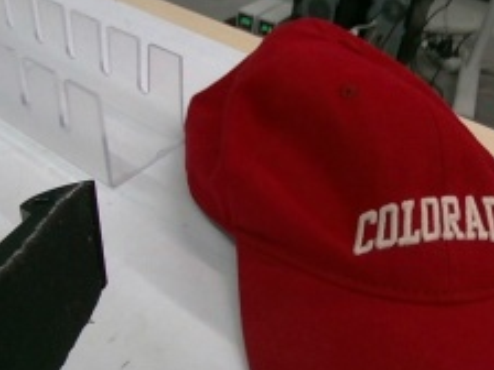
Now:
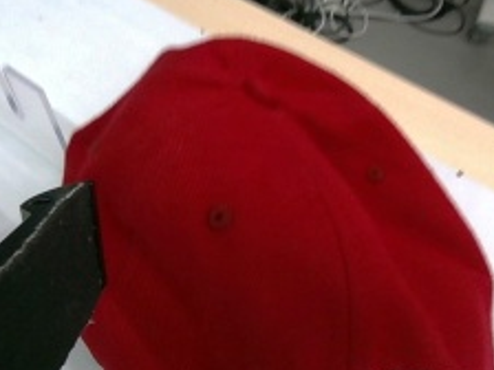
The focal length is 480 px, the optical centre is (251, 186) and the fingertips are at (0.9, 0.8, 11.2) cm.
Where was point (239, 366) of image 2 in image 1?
[365, 188]
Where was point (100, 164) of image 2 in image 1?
[253, 75]
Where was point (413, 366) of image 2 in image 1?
[484, 192]
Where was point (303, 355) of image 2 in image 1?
[412, 175]
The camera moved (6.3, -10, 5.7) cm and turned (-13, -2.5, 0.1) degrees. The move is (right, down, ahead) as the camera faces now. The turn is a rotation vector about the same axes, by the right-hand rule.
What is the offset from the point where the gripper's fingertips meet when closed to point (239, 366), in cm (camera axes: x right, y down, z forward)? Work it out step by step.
Match in image 1: (365, 188)
Lens distortion: small
With the camera's turn undone = (365, 188) rotated by (13, 2.5, -0.1) degrees = (391, 76)
Parallax in y = 76 − 366 = -290 px
Pixels from centre = 76 − 186 = -110 px
Depth = (focal length × move down − pixels from centre × move ahead) / parallax = (480 × (-10) − (-110) × 5.7) / (-290) = (-4800 − (-627)) / (-290) = -4173 / (-290) = 14.4 cm
Right of the camera = (x − centre x) × depth / focal length = (239 − 251) × 14.4 / 480 = -0.4 cm
Down from the camera = (y − centre y) × depth / focal length = (366 − 186) × 14.4 / 480 = 5.4 cm
From the fingertips = (right, down, depth) − fingertips = (-0.4, 5.4, 14.4) − (0.9, 0.8, 11.2) = (-1.3, 4.6, 3.2) cm
Is that point where the fingertips would close? no
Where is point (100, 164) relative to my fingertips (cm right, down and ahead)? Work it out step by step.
Match in image 1: (253, 75)
Lens distortion: small
With the camera's turn undone = (253, 75) rotated by (13, 2.5, -0.1) degrees = (275, -49)
Parallax in y = -49 − 164 = -213 px
Pixels from centre = -49 − 186 = -235 px
Depth = (focal length × move down − pixels from centre × move ahead) / parallax = (480 × (-10) − (-235) × 5.7) / (-213) = (-4800 − (-1339.5)) / (-213) = -3460.5 / (-213) = 16.2 cm
Right of the camera = (x − centre x) × depth / focal length = (100 − 251) × 16.2 / 480 = -5.1 cm
Down from the camera = (y − centre y) × depth / focal length = (164 − 186) × 16.2 / 480 = -0.7 cm
From the fingertips = (right, down, depth) − fingertips = (-5.1, -0.7, 16.2) − (0.9, 0.8, 11.2) = (-6.0, -1.5, 5.0) cm
Is that point where the fingertips would close? no
